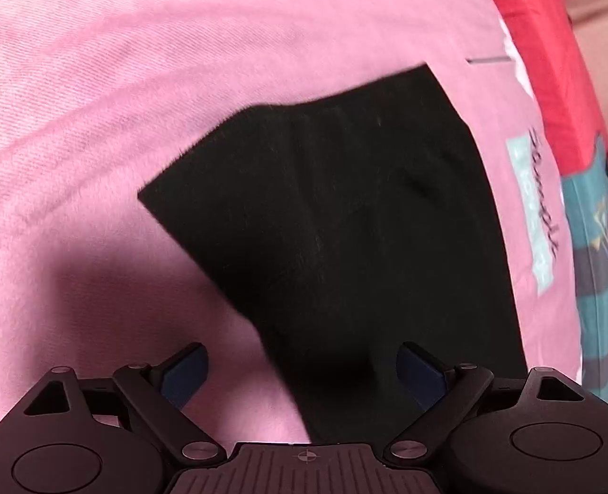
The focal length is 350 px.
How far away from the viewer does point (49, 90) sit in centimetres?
10.8

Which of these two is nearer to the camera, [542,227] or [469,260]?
[469,260]

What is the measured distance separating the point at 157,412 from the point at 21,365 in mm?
83

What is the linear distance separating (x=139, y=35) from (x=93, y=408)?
0.509 feet

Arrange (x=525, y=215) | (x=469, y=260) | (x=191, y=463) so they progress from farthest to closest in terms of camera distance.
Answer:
(x=525, y=215), (x=469, y=260), (x=191, y=463)

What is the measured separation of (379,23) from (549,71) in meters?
0.670

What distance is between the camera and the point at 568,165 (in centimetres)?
66.0

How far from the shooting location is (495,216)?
0.282 m

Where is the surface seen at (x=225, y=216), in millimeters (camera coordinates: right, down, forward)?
(-35, -14, 152)

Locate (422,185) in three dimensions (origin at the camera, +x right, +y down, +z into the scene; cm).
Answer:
(8.1, -4.2, 22.9)

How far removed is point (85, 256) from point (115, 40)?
3.89 inches

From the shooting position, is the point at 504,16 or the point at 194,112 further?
the point at 504,16

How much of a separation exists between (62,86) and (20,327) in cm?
10.0

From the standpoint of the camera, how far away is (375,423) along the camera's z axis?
18.0 cm

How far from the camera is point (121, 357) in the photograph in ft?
0.409

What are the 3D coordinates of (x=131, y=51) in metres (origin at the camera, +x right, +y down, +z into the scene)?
(-0.079, -0.090, 0.128)

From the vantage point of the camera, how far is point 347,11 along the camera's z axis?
20.1cm

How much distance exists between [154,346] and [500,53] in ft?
1.391

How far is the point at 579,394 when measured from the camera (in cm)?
6.5

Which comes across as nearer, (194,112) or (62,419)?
(62,419)

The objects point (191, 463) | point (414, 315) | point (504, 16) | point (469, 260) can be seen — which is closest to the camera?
point (191, 463)

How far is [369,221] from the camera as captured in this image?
19.9 centimetres

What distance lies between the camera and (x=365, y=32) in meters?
0.211
